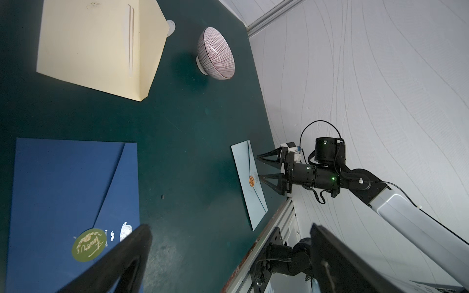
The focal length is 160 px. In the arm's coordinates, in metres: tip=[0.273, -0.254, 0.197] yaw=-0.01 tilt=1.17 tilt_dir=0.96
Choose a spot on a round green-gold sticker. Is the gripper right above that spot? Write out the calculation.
Round green-gold sticker: pixel (90, 242)
Going straight down, the gripper lands at: (108, 224)
Gap right in the picture ≈ -0.013 m
Gap up in the picture ≈ -0.017 m
Picture right, in the arm's axes = (cos(yaw), sin(yaw)) = (cos(-0.01), sin(-0.01)) = (1.000, -0.010)
Picture up, in the arm's axes = (-sin(yaw), cos(yaw)) = (0.010, 1.000)
Move = gap right × picture right + gap up × picture up = -0.013 × (1.000, -0.010) + (-0.017) × (0.010, 1.000) = (-0.013, -0.017) m
Goal = tip + move = (0.273, -0.254) + (-0.013, -0.017) = (0.260, -0.271) m
Distance to move = √((-0.013)² + (-0.017)²) = 0.021 m
Lined up (within 0.02 m)? 0.021 ≥ 0.02, so no
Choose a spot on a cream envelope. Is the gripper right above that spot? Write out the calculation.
Cream envelope: pixel (103, 39)
Going straight down, the gripper lands at: (108, 224)
Gap right in the picture ≈ -0.063 m
Gap up in the picture ≈ 0.227 m
Picture right, in the arm's axes = (cos(yaw), sin(yaw)) = (cos(-0.01), sin(-0.01)) = (1.000, -0.010)
Picture up, in the arm's axes = (-sin(yaw), cos(yaw)) = (0.010, 1.000)
Move = gap right × picture right + gap up × picture up = -0.063 × (1.000, -0.010) + 0.227 × (0.010, 1.000) = (-0.061, 0.228) m
Goal = tip + move = (0.273, -0.254) + (-0.061, 0.228) = (0.212, -0.026) m
Distance to move = √((-0.061)² + 0.228²) = 0.236 m
Lined up (within 0.02 m)? 0.236 ≥ 0.02, so no
